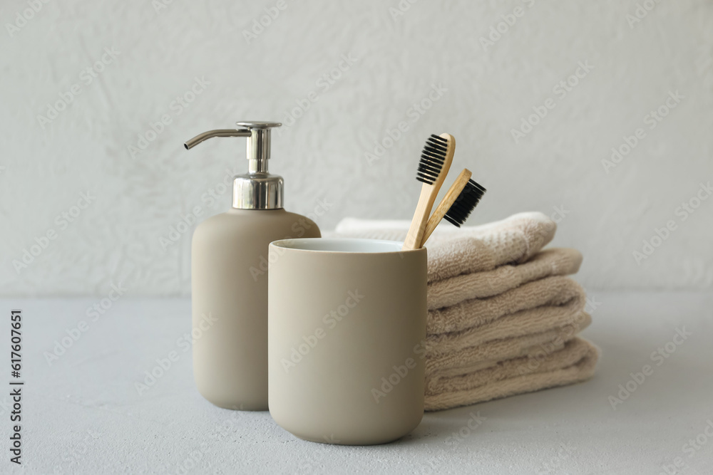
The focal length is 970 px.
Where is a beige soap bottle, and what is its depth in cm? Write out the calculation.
Position in the image: (239, 278)
Edge pixels: (224, 406), (256, 122)
Size in the image = sqrt((256 - 224)^2 + (406 - 122)^2) = 286 px
True size: about 16.5 cm
Distance from the camera = focal length * true size / size in the image = 970 * 16.5 / 286 = 56.0 cm
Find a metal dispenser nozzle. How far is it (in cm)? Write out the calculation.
Position in the image: (257, 172)
Edge pixels: (237, 122), (268, 209)
Size in the image = sqrt((268 - 237)^2 + (209 - 122)^2) = 92 px
True size: about 5.3 cm
Distance from the camera = focal length * true size / size in the image = 970 * 5.3 / 92 = 55.9 cm
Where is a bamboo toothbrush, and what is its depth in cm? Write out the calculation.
Position in the image: (431, 183)
Edge pixels: (411, 248), (444, 133)
Size in the image = sqrt((444 - 411)^2 + (248 - 133)^2) = 120 px
True size: about 6.2 cm
Distance from the camera = focal length * true size / size in the image = 970 * 6.2 / 120 = 50.1 cm
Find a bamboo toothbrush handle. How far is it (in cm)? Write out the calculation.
Position in the image: (428, 200)
Edge pixels: (407, 250), (453, 136)
Size in the image = sqrt((453 - 407)^2 + (250 - 136)^2) = 123 px
True size: about 6.4 cm
Distance from the camera = focal length * true size / size in the image = 970 * 6.4 / 123 = 50.5 cm
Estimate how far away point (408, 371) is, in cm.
50.8
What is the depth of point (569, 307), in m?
0.629
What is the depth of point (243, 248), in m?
0.549
